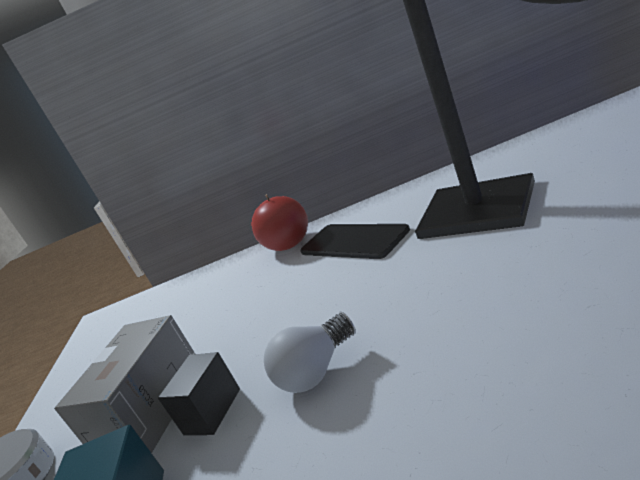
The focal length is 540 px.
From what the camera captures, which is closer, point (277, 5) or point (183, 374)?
point (183, 374)

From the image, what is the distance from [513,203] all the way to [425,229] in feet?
0.337

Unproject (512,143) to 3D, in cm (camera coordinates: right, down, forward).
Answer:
(28.6, -14.3, 79.6)

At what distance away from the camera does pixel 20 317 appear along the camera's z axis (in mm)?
3709

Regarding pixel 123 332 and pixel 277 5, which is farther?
pixel 277 5

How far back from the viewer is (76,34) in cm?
98.7

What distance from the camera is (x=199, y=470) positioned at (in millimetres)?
452

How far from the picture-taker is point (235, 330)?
0.634 meters

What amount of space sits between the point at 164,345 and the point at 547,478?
36.9cm

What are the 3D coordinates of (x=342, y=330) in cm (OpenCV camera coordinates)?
(2.1, 8.3, 49.1)

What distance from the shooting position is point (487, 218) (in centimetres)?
60.1

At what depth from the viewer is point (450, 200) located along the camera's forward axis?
676mm

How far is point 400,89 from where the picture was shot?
3.541ft

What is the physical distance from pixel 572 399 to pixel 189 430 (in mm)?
325

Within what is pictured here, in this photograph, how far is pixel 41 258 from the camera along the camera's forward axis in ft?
16.202

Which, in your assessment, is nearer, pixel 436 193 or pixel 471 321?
pixel 471 321

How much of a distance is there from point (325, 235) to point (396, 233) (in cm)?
11.8
